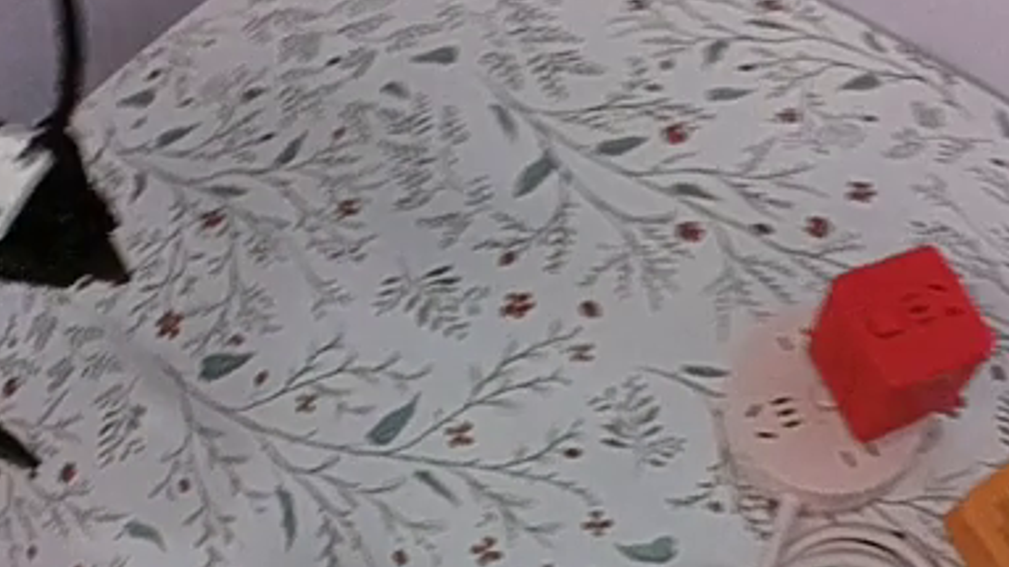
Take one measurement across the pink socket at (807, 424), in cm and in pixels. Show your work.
Actual size ~ 9.6 cm
Endpoints: (736, 353), (878, 495)
Apparent size = sqrt((878 - 736)**2 + (495 - 353)**2) = 201 px
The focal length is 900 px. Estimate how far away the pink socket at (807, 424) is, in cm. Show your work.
Distance = focal length * actual size / apparent size = 900 * 9.6 / 201 = 43.0 cm
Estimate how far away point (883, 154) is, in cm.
52.6
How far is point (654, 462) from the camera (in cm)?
43.8
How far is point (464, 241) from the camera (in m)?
0.50
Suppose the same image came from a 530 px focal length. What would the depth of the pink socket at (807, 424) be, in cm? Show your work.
Distance = focal length * actual size / apparent size = 530 * 9.6 / 201 = 25.3 cm
